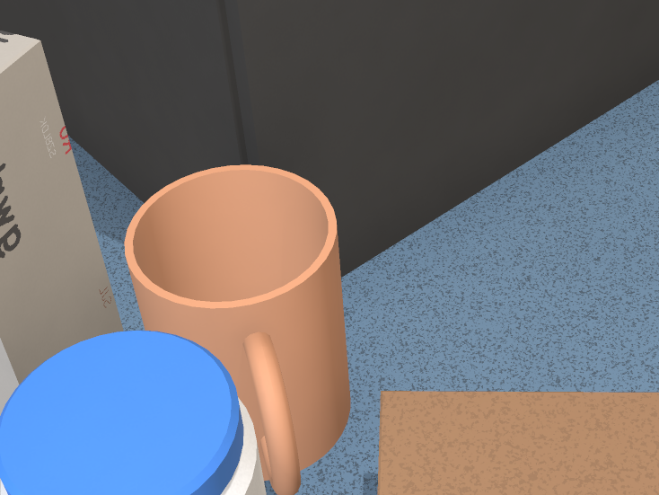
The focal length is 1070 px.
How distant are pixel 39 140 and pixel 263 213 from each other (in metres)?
0.119

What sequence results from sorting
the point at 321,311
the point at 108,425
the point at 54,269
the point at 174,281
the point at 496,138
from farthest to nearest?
1. the point at 496,138
2. the point at 174,281
3. the point at 321,311
4. the point at 54,269
5. the point at 108,425

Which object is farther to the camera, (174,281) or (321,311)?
(174,281)

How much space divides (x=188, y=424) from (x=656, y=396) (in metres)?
0.168

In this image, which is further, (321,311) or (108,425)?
(321,311)

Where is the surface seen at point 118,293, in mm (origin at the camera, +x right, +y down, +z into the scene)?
(-98, 21, 498)

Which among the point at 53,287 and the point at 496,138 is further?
the point at 496,138

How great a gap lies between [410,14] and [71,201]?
0.170m

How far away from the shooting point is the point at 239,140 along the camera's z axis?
42.0 cm

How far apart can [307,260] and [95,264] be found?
0.094 metres

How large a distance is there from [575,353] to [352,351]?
0.095m

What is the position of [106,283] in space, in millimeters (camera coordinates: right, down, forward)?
(-77, 12, 368)

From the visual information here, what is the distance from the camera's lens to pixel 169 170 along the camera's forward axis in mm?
494

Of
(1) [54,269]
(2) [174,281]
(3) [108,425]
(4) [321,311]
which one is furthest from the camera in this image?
(2) [174,281]

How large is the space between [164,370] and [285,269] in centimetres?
12.8

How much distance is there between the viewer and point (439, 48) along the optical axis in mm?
457

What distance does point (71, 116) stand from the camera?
1.875ft

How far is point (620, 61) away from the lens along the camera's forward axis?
55.9 centimetres

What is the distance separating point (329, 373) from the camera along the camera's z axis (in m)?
0.398

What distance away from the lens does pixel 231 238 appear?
426mm

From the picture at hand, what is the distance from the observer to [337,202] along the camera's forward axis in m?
0.466

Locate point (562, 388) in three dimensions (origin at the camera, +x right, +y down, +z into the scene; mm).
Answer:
(96, 58, 440)

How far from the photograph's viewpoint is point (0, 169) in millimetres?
303
